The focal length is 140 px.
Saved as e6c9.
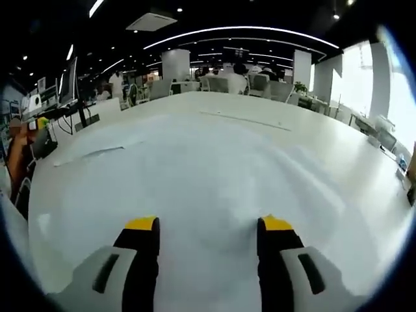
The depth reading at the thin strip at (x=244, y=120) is 36.8 cm.
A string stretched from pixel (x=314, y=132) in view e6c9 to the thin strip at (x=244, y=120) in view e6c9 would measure 23.3 cm.
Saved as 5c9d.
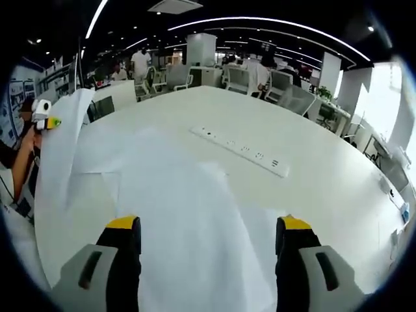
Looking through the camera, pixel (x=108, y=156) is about 29.3 cm away.
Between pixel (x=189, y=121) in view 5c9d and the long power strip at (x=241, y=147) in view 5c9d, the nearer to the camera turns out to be the long power strip at (x=241, y=147) in view 5c9d.
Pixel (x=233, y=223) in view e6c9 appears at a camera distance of 11.6 cm.
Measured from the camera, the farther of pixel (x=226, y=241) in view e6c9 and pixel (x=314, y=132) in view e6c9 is pixel (x=314, y=132) in view e6c9.
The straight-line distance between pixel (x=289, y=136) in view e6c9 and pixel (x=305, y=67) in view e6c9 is 574.9 cm.
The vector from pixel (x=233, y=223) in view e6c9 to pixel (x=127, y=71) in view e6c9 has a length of 725.9 cm.
